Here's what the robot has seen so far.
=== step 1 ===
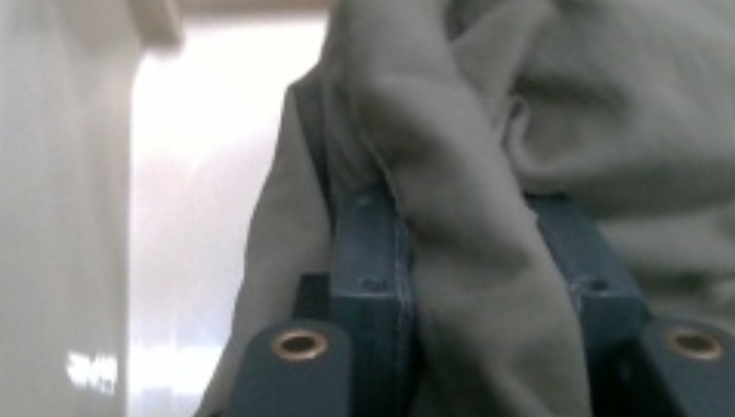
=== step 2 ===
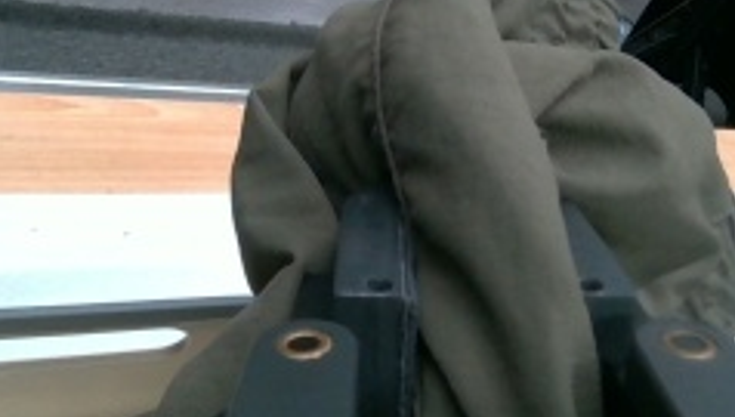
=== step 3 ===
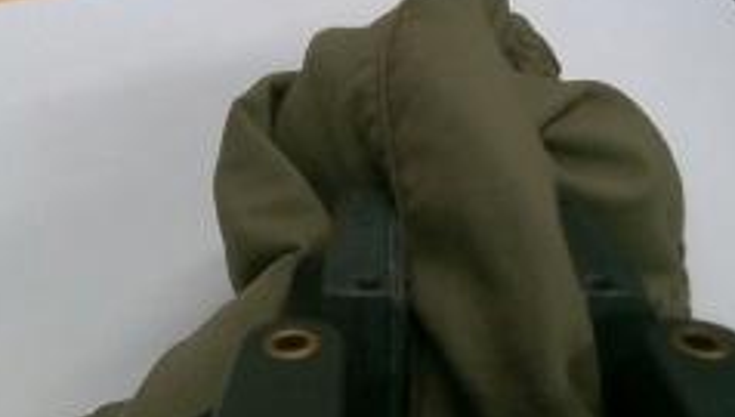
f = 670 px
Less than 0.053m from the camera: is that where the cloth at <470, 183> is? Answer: no
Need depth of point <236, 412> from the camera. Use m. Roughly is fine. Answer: Around 0.06m.
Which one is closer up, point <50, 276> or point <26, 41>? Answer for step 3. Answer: It's point <50, 276>.
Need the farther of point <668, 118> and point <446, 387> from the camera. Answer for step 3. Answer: Looks like point <668, 118>.
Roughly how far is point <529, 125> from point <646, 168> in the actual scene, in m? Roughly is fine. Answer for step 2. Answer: roughly 0.03m
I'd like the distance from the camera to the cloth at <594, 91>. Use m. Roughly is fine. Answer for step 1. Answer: 0.09m or so.
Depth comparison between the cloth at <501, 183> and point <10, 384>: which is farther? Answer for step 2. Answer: That's point <10, 384>.
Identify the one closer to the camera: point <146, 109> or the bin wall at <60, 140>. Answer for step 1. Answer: Looks like the bin wall at <60, 140>.
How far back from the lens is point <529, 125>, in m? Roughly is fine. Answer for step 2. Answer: 0.09m.
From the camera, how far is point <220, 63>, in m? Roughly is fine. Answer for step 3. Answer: Close to 0.26m.
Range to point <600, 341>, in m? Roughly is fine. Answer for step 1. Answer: It's roughly 0.07m from the lens.
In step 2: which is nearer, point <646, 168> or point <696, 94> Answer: Point <646, 168> is closest.
